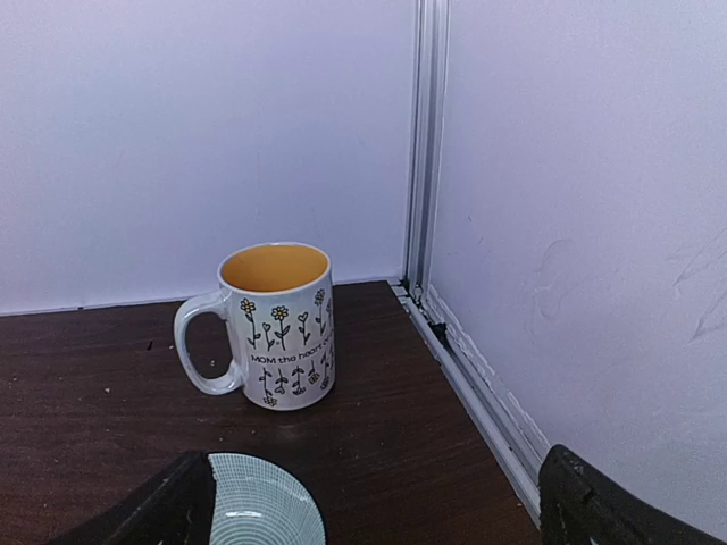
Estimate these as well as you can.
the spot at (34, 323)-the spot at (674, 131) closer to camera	The spot at (674, 131).
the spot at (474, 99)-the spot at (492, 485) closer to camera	The spot at (492, 485).
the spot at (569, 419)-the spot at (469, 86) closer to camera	The spot at (569, 419).
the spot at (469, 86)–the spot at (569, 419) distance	0.341 m.
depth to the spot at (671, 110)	0.161 m.
